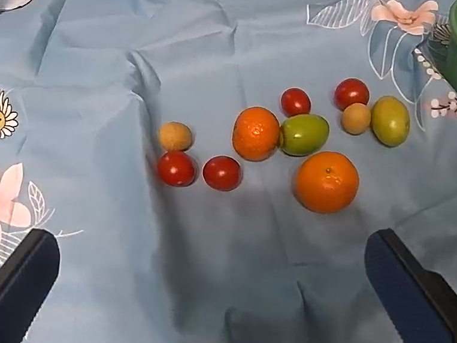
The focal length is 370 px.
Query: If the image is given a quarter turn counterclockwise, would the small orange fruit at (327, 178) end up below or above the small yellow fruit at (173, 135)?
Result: Above.
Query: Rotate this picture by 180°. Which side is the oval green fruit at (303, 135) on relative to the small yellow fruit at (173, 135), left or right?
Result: Left.
